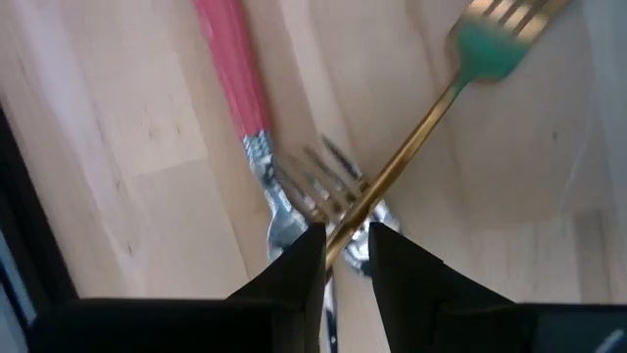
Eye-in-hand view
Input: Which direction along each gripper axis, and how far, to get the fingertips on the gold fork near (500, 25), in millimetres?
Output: 50 millimetres right, 68 millimetres up, 18 millimetres forward
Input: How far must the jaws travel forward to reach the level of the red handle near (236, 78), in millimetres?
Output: 32 millimetres
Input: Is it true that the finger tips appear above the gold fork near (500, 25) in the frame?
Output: no
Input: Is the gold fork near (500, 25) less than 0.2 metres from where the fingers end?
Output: yes
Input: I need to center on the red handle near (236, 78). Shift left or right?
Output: left
